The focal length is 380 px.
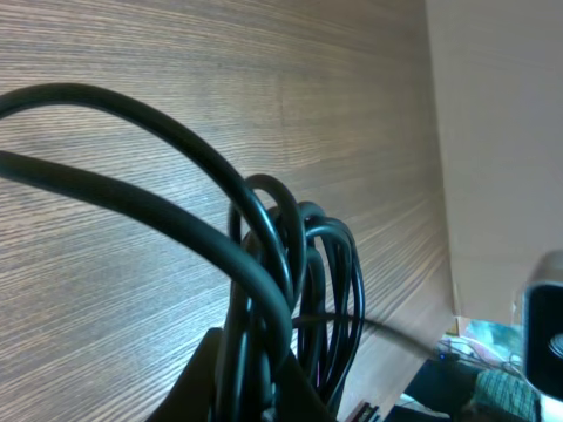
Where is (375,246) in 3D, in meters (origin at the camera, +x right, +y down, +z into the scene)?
(0.135, 0.052, 0.564)

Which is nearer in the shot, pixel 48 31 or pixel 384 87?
pixel 48 31

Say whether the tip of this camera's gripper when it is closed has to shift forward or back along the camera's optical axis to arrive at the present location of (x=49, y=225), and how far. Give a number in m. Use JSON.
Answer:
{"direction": "forward", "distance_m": 0.134}

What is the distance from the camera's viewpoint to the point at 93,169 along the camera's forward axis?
0.252m

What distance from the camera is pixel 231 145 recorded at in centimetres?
35.1

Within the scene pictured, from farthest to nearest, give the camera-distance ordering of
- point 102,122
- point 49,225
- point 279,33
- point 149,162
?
point 279,33, point 149,162, point 102,122, point 49,225

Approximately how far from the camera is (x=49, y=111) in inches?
9.04

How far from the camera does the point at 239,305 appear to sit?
0.075 metres

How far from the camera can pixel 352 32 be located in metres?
0.523

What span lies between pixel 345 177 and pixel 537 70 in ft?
1.359

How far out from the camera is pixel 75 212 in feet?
0.793

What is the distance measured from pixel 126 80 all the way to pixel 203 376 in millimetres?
260

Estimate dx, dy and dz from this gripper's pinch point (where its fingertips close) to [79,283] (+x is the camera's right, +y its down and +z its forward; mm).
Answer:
(-126, 14, 148)

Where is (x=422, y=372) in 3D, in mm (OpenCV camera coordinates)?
(249, 286, 695)

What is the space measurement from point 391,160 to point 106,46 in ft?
1.497

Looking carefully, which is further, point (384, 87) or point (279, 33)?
point (384, 87)

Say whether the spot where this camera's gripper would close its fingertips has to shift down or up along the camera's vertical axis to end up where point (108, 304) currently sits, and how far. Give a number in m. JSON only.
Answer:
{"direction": "down", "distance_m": 0.032}

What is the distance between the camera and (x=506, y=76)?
0.687 metres

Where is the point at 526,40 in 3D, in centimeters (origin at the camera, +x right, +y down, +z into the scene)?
(39.9, -28.0, 65.8)

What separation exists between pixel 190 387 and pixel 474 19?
2.648 feet

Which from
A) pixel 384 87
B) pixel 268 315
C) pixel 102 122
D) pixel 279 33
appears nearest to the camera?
pixel 268 315

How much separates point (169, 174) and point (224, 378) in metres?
0.250

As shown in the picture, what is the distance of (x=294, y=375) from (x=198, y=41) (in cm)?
31.8

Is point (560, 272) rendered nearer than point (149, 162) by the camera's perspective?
Yes

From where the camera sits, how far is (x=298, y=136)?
42.7cm

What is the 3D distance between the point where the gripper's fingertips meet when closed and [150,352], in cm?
22.2

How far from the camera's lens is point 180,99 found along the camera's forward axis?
30.7cm
